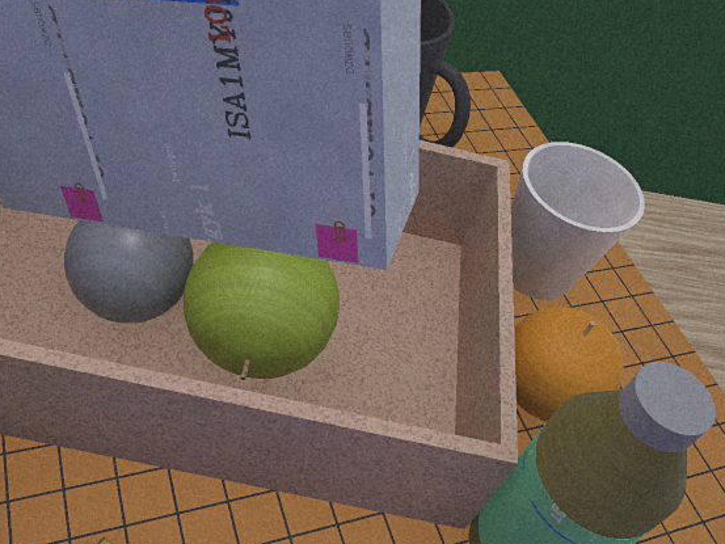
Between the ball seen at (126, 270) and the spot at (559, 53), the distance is 67.3 centimetres.
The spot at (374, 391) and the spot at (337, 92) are 19.3 centimetres apart.
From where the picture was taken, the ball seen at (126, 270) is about 37.6 centimetres away.
